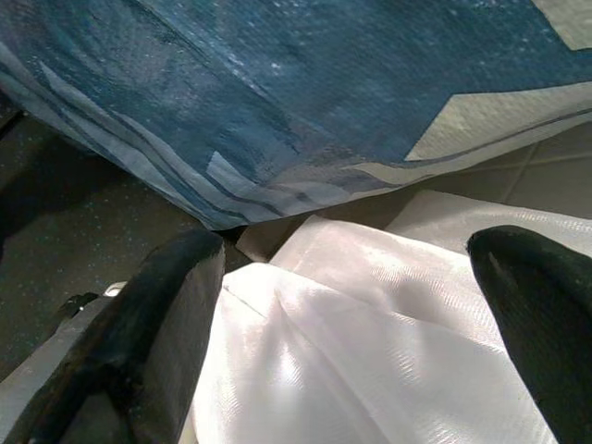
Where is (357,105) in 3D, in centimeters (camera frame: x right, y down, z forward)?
(2.6, -4.7, 15.8)

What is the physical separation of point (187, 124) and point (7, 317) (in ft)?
1.679

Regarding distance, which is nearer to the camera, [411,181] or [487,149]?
[487,149]

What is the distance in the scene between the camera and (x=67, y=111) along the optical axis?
0.998 feet

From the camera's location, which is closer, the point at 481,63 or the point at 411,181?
the point at 481,63

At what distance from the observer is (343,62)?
5.53 inches

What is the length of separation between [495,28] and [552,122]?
0.164ft

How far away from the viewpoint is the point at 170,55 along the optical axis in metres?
0.173

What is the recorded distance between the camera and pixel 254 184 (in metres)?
0.260

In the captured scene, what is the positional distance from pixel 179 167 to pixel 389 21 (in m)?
0.202

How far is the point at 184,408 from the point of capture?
7.7 cm

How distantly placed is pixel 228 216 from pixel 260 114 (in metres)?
0.202

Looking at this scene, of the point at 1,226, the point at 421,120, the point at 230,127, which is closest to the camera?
the point at 421,120

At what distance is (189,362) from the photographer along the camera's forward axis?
76mm

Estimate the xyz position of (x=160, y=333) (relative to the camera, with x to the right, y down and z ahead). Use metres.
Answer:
(-0.022, 0.019, 0.062)

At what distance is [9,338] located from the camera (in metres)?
0.535

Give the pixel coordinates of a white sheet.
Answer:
(370, 351)

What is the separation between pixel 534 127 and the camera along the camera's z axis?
5.54 inches
